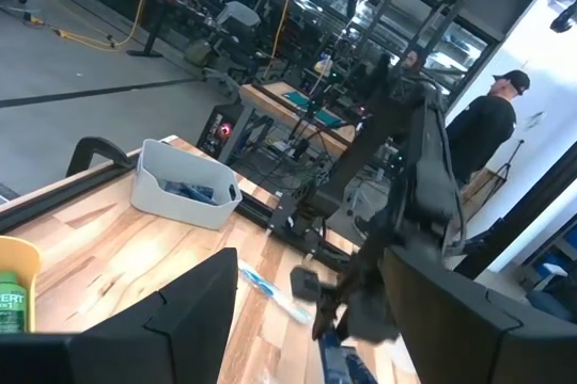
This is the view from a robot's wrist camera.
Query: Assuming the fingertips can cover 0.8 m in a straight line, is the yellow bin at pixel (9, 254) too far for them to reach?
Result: no
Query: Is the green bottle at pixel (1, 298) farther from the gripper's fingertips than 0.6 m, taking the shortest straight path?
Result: no
